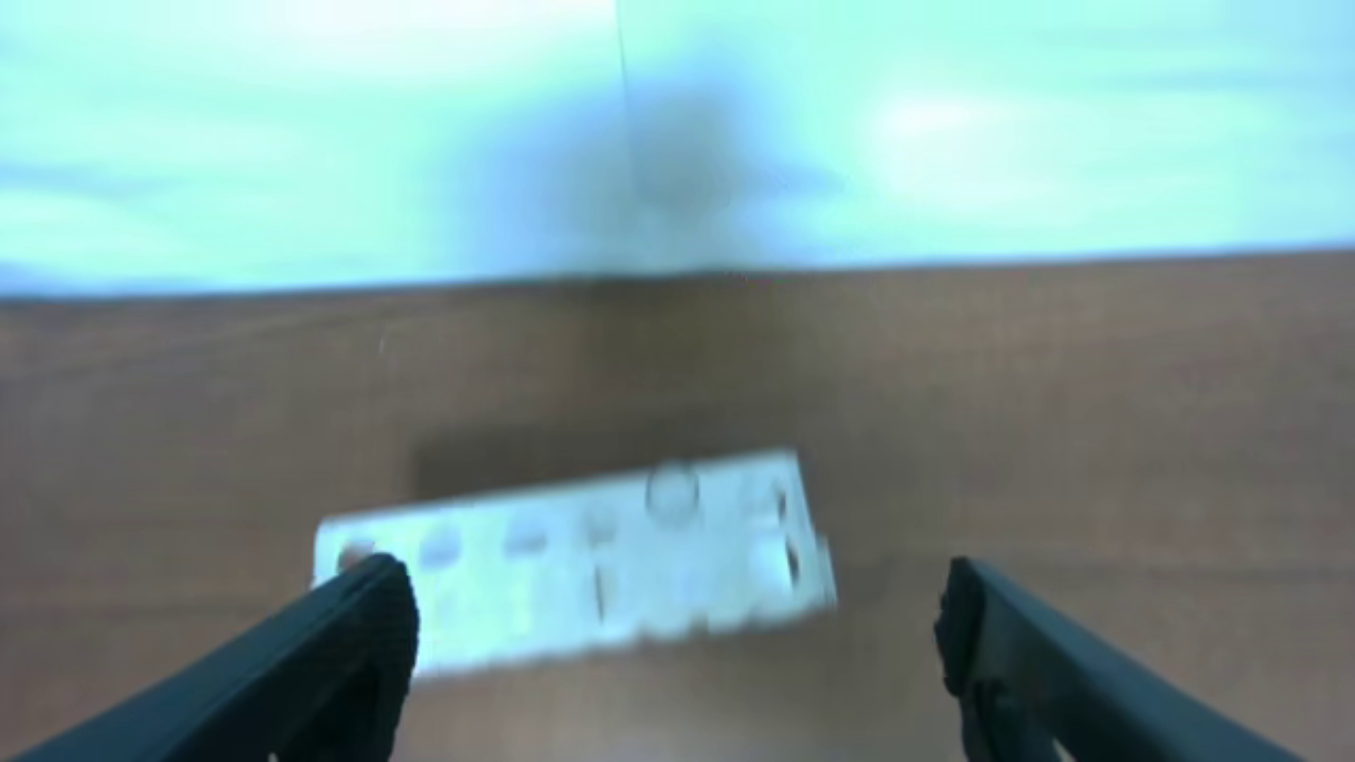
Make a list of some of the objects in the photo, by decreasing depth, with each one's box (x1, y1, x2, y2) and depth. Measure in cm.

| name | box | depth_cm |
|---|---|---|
| light blue sheet | [0, 0, 1355, 296] | 29.4 |
| white plastic board | [313, 451, 834, 677] | 24.5 |

